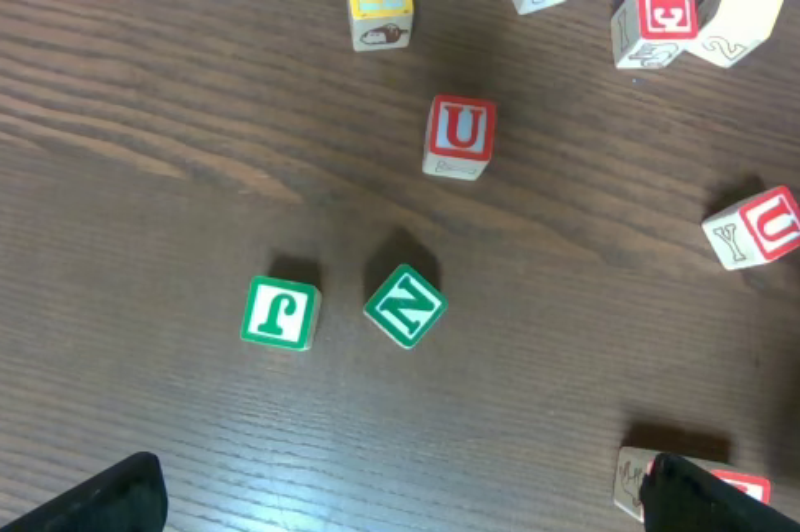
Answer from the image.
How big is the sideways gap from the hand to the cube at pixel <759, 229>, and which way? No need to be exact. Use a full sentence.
Seen from the wrist camera, the cube at pixel <759, 229> is offset from the fingertips by 7 in right.
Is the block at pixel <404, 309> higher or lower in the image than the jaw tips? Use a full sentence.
In the image, the block at pixel <404, 309> appears higher than the jaw tips.
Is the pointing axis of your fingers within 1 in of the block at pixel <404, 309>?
no
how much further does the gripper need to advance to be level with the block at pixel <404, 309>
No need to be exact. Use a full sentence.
For the fingertips to be even with the block at pixel <404, 309>, the arm must advance 6 in.
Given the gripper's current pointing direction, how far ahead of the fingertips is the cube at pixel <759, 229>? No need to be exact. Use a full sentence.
Counting only the direction the gripper points, the cube at pixel <759, 229> is ahead of the jaw tips by 7 in.
